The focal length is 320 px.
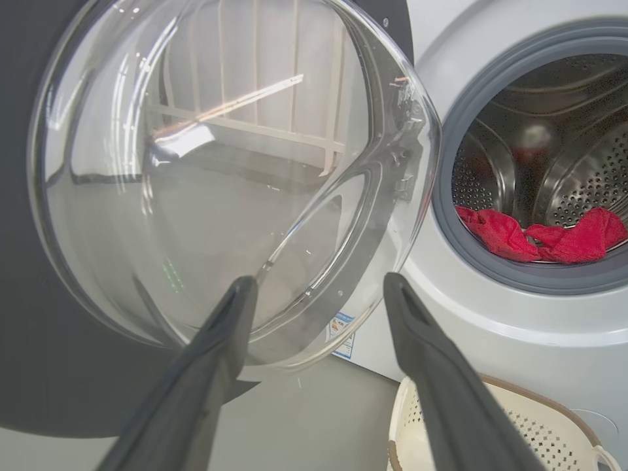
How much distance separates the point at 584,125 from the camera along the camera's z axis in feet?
1.958

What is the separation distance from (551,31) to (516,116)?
36.9cm

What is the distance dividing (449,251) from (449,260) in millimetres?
14

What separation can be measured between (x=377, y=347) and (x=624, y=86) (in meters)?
0.662

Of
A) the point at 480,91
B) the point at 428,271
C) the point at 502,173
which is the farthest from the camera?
the point at 502,173

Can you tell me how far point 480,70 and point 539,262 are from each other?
0.305 m

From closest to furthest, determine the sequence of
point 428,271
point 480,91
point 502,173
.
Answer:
point 480,91 < point 428,271 < point 502,173

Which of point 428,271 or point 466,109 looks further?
point 428,271

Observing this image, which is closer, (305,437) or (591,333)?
(591,333)

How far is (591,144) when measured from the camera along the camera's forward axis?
60.1 cm

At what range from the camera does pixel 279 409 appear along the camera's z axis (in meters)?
0.576

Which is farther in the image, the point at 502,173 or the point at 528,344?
the point at 502,173

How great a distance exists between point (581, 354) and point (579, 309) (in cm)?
7.0

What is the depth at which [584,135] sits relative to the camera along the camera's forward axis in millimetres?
603

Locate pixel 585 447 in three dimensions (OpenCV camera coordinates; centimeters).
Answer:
(39.3, 30.7, 40.8)

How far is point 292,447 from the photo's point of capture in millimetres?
516

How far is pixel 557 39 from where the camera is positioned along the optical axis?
33.4 centimetres

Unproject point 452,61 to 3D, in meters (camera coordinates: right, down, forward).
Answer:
(0.170, -0.214, 0.388)

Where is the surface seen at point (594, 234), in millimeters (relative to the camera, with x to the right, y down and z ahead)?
(408, -2, 432)

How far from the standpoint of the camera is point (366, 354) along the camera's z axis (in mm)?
619

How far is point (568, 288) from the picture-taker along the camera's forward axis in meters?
0.421

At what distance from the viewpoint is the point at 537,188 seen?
2.199 feet

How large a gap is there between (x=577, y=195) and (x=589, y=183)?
31mm
